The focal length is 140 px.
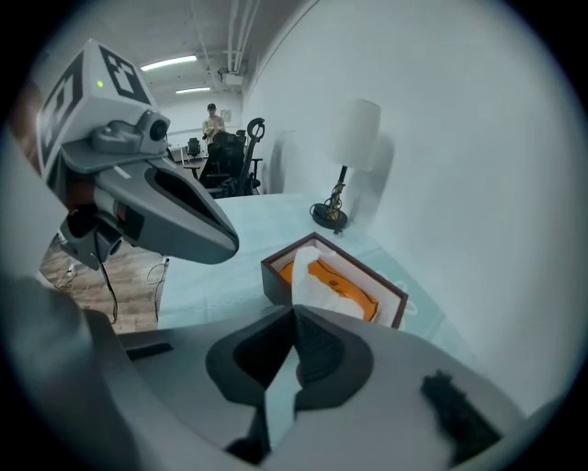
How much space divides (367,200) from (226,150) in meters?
1.722

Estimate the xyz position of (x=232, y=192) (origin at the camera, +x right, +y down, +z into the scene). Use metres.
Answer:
(-0.514, -0.353, 1.083)

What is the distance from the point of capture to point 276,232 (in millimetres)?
424

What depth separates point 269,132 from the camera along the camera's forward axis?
1.369m

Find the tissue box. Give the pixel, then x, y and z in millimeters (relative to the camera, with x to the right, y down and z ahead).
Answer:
(277,273), at (-25, 57, 198)

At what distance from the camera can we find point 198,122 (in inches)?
126.76

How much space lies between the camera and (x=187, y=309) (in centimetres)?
20.6

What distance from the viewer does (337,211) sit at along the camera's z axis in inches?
18.80

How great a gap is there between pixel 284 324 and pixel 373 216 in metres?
0.465

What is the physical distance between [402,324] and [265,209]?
551 millimetres

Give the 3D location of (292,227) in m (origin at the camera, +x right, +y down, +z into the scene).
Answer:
(-0.005, -0.023, 0.454)

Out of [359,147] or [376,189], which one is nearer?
[359,147]

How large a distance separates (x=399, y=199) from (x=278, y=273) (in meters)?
0.394

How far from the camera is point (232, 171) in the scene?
1.585 metres

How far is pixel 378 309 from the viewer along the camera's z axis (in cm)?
17.5

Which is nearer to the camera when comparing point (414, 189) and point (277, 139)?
point (414, 189)

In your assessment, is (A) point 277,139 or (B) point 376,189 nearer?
(B) point 376,189

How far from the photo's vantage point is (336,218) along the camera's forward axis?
48.0 cm
